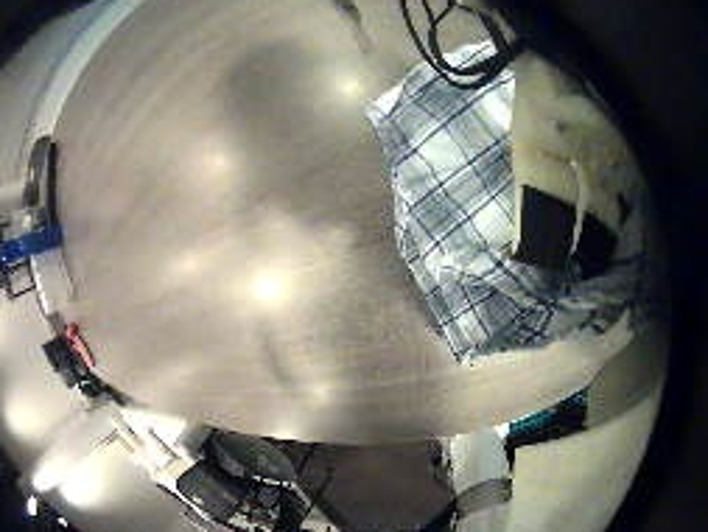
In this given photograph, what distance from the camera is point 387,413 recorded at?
20.3cm

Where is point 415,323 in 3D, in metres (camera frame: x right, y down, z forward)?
(0.056, 0.048, 0.183)

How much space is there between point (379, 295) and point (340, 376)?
0.322 ft

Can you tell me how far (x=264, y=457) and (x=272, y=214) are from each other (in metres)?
1.236

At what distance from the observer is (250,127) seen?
16.5 cm

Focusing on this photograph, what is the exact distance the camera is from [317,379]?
20.4cm

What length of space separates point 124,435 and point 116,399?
0.918 meters

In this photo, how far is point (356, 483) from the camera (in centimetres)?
127.7

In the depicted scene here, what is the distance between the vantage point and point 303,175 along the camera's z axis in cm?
17.0

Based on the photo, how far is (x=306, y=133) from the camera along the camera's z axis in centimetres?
16.3

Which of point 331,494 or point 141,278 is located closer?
point 141,278

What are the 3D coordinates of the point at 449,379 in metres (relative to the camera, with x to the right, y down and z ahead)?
(0.102, 0.107, 0.189)

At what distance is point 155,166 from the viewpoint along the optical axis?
0.178 m

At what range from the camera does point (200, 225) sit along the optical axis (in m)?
0.187

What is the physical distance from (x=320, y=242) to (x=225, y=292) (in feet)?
0.398

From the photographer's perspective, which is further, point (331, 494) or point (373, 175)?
point (331, 494)

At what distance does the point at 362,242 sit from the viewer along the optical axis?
0.577ft

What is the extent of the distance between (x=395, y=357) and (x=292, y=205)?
167 mm

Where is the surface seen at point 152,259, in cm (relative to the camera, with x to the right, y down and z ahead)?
(-26.5, -2.5, 20.2)

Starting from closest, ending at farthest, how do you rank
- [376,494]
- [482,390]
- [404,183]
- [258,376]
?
[404,183] → [482,390] → [258,376] → [376,494]

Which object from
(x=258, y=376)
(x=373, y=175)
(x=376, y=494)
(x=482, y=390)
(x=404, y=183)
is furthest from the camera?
(x=376, y=494)

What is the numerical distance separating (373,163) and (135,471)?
4.008 metres

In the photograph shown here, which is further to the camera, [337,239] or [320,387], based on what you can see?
[320,387]
